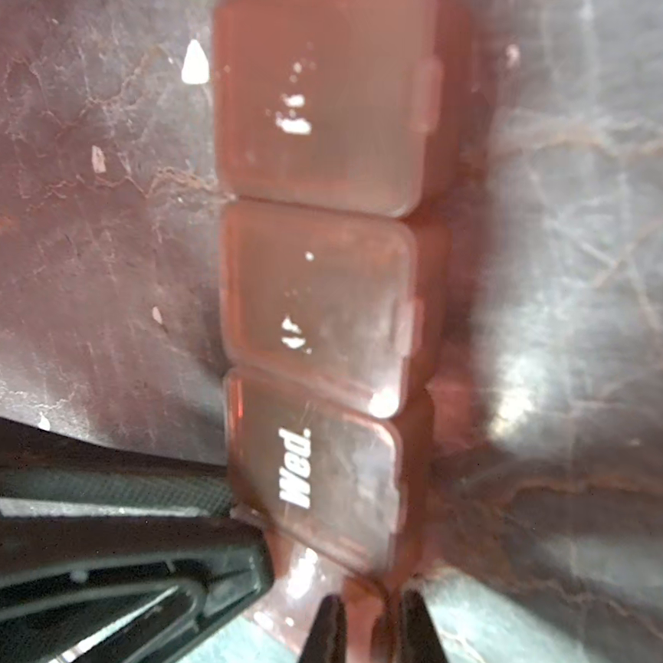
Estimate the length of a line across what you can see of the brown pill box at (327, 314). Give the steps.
Physical size ~ 2.7 cm
Edges: (319, 392), (338, 214)
Apparent size = sqrt((338 - 319)**2 + (392 - 214)**2) = 179 px
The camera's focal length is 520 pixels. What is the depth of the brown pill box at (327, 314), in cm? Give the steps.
Depth = focal length * physical size / apparent size = 520 * 2.7 / 179 = 7.8 cm
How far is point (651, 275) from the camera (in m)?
0.075
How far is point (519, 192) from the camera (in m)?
0.083
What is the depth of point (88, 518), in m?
0.094
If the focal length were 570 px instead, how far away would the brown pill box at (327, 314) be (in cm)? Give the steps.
Depth = focal length * physical size / apparent size = 570 * 2.7 / 179 = 8.6 cm
